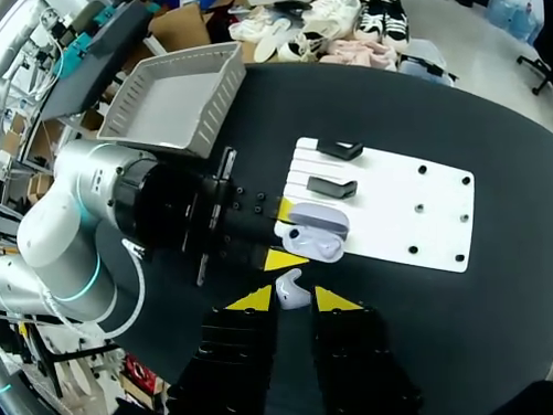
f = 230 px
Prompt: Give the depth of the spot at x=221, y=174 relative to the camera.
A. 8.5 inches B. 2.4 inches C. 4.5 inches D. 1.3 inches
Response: A

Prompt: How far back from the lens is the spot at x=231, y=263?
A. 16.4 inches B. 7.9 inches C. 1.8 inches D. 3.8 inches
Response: B

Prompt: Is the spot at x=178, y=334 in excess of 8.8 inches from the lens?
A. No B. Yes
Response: B

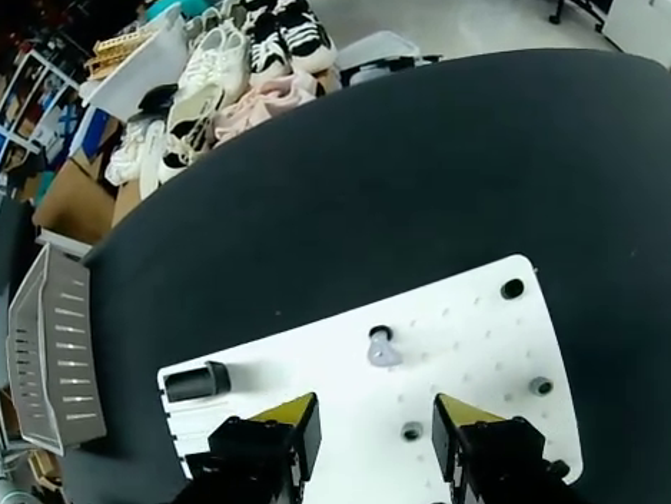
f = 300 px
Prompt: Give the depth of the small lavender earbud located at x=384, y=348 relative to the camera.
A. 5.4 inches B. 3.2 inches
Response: A

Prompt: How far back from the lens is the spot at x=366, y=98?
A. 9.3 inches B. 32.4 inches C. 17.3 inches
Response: A

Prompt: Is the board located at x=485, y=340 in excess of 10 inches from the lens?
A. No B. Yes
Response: A

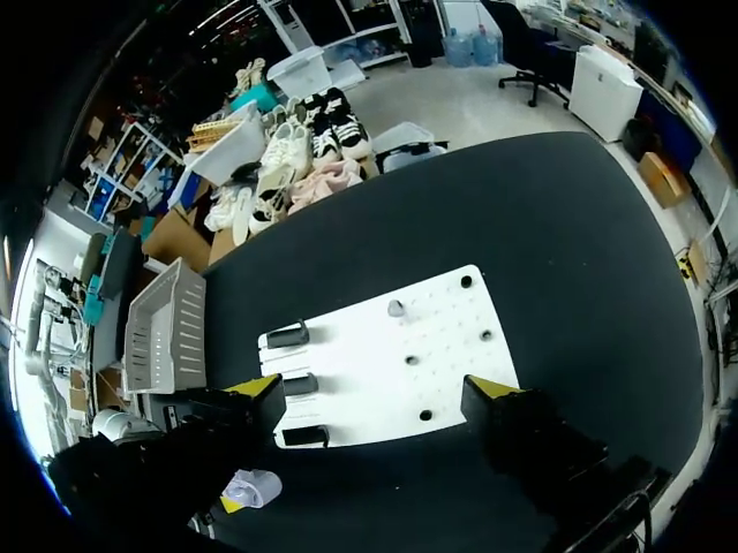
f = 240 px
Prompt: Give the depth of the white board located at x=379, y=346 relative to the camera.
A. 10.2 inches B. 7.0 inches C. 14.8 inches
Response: A

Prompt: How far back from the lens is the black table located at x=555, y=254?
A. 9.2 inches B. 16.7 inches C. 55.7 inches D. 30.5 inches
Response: A

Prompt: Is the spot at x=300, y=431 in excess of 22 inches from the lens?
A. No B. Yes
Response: A

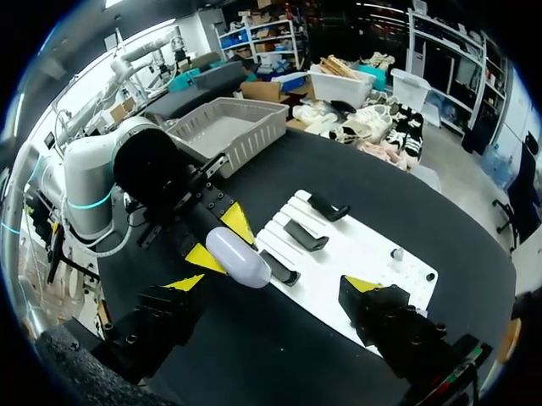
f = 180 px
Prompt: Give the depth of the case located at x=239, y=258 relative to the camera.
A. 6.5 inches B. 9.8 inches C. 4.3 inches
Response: C

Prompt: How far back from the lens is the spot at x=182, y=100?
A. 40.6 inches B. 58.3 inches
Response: A

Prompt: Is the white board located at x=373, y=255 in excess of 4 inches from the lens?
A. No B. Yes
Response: B

